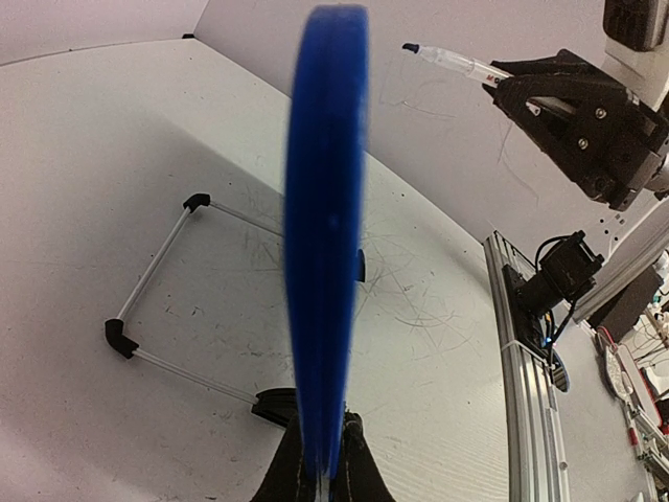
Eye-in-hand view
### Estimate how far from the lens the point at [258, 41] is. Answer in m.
0.610 metres

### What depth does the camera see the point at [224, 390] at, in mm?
201 millimetres

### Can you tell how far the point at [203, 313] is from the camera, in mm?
232 millimetres

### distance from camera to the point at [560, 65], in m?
0.148 metres

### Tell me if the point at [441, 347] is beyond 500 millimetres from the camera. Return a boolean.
false

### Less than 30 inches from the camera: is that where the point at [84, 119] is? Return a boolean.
true

